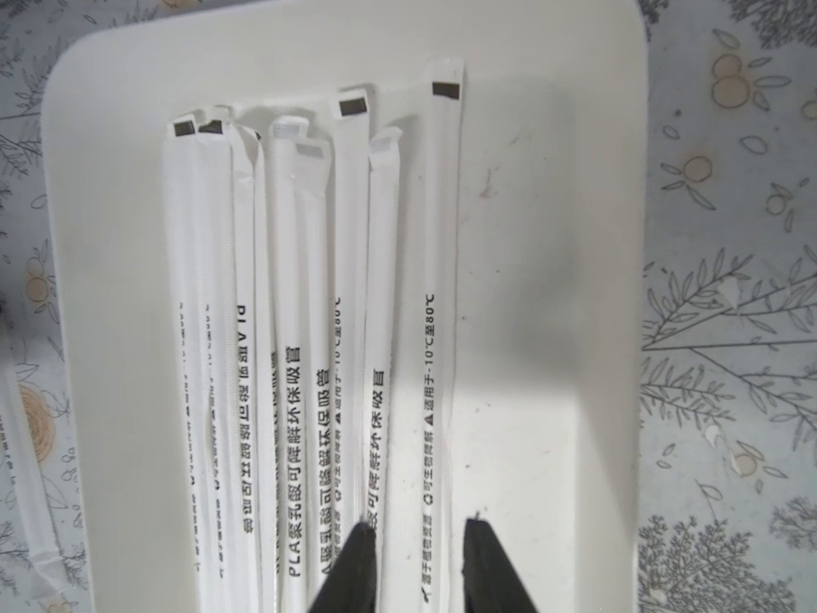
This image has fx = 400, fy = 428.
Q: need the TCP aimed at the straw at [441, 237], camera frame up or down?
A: Up.
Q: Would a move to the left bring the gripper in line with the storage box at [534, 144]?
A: No.
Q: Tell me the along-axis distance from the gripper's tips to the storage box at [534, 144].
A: Approximately 3.4 in.
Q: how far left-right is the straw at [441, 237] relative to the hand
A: 0.3 in right.
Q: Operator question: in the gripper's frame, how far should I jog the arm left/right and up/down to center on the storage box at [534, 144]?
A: 1.5 in right / 3.0 in up.
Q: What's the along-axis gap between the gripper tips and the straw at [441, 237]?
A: Approximately 3.2 in.
